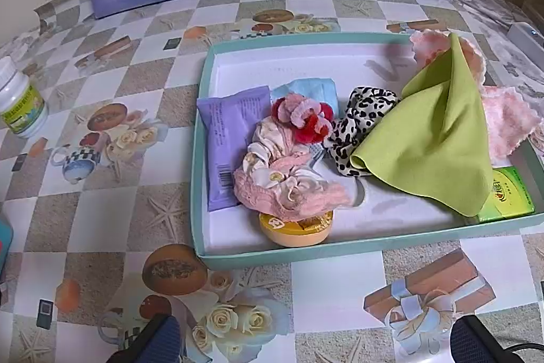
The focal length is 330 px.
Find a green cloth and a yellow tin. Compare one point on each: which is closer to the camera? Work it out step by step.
Green cloth: at (439, 133), depth ≈ 23.3 cm
Yellow tin: at (296, 231), depth ≈ 20.1 cm
Comparison: 20.1 < 23.3
Closer to the camera: yellow tin
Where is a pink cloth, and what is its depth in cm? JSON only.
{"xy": [508, 117], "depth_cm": 26.5}
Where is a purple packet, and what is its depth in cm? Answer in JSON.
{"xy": [228, 144], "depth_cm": 24.2}
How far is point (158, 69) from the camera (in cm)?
32.4
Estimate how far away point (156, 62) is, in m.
0.330
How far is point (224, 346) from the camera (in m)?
0.204
